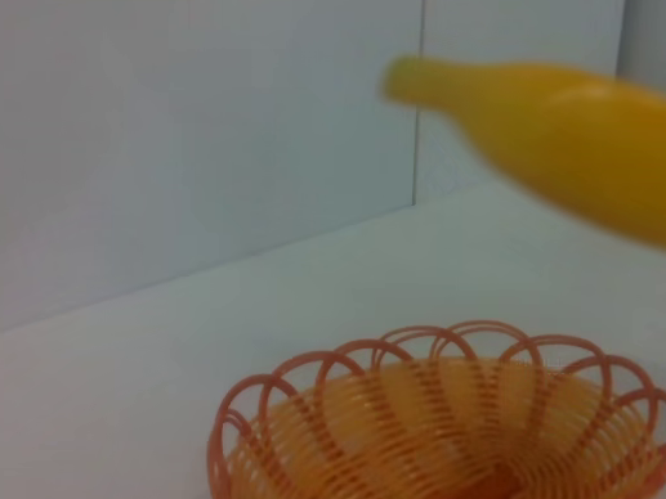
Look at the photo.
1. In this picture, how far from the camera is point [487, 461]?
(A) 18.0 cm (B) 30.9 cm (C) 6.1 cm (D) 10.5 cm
(B) 30.9 cm
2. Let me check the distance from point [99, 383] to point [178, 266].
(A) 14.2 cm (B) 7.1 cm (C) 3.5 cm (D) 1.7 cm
(A) 14.2 cm
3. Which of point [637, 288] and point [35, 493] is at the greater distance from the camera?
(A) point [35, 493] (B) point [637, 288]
(B) point [637, 288]
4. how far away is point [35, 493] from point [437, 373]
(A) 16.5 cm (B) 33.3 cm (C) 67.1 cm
(A) 16.5 cm
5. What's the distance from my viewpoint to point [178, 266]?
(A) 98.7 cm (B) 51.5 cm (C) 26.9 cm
(B) 51.5 cm
